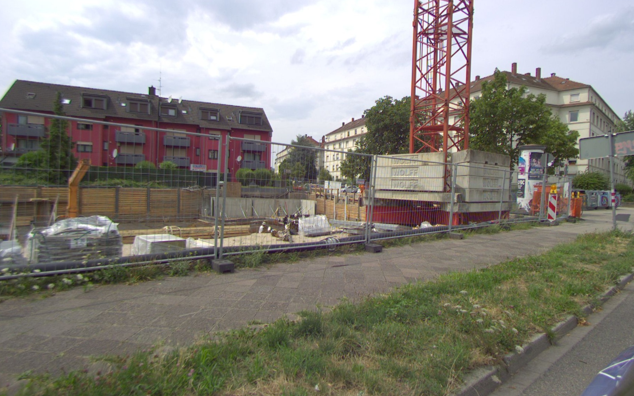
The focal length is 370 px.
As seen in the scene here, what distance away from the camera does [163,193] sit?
3849 cm

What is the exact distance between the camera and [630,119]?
40.0 m

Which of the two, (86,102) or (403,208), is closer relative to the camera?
(403,208)

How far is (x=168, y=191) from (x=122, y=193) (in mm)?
4421

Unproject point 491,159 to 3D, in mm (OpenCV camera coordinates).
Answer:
(7491, -1593, 15704)

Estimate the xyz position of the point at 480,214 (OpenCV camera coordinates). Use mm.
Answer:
(7902, 739, 17744)

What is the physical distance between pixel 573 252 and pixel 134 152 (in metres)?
50.7

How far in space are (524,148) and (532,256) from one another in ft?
61.7

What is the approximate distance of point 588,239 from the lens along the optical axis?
922 cm

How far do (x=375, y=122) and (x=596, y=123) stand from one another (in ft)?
129

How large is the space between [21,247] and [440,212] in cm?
1580

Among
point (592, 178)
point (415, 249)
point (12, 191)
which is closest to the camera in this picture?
point (415, 249)

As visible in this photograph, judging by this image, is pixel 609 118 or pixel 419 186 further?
pixel 609 118

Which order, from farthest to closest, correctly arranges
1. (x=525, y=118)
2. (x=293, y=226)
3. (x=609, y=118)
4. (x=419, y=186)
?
(x=609, y=118), (x=525, y=118), (x=419, y=186), (x=293, y=226)

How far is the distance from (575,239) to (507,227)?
2809mm

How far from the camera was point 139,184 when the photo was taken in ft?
124

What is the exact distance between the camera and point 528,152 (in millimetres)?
22766

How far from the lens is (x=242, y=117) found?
186ft

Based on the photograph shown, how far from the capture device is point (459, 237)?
31.9ft

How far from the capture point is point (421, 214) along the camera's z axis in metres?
18.0

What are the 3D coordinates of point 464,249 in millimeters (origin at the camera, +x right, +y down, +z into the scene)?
(3204, 1072, 7982)

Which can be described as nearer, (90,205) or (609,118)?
(90,205)

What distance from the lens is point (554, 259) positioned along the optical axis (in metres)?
7.03
